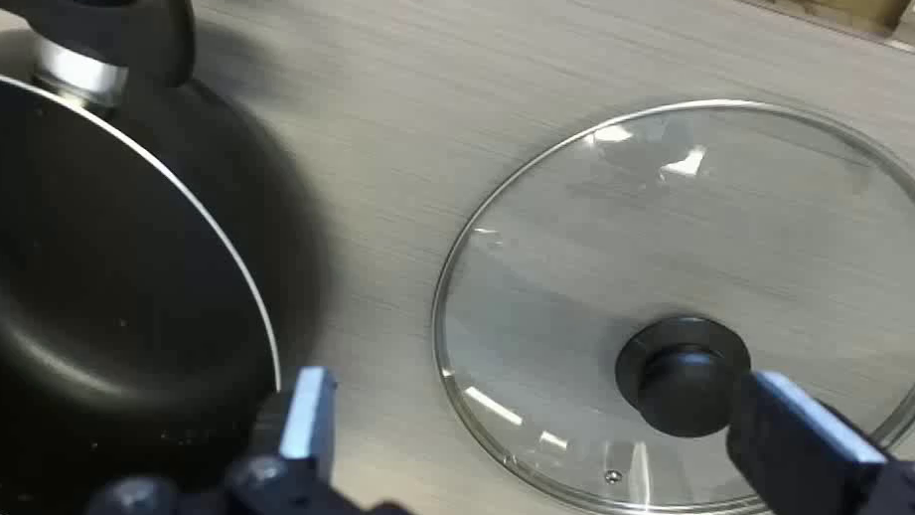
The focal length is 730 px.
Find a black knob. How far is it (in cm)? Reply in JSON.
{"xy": [685, 356], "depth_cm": 32.2}
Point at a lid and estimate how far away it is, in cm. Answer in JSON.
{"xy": [715, 242], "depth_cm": 34.6}
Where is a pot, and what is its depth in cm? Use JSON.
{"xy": [36, 237], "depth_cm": 41.2}
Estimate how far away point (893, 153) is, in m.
0.312
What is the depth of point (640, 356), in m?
0.341
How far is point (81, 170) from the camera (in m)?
0.386
